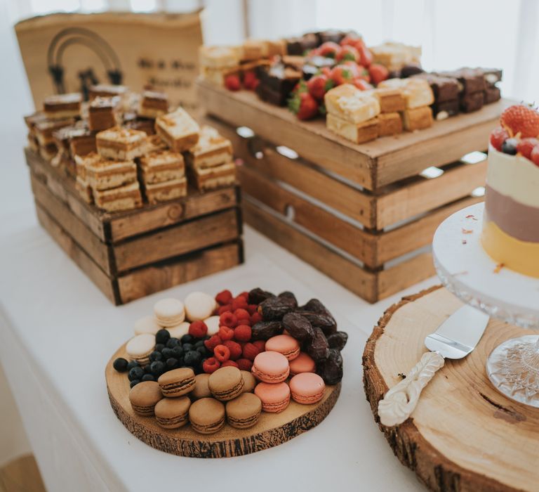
larger camera distance the pile of dates seen at <302, 329> or the slatted wooden crate seen at <352, 188>: the slatted wooden crate
distance camera to the date fruit seen at <276, 308>: 1.27 m
nearer the camera, the spot at <102, 36> or the spot at <180, 358>: the spot at <180, 358>
Euclidean the group of blueberries seen at <166, 358>–the cake knife seen at <431, 361>: 0.35 m
proximity winner the group of blueberries vs the spot at <213, 188>: the group of blueberries
the cake knife distance from viewpoint: 1.18 m
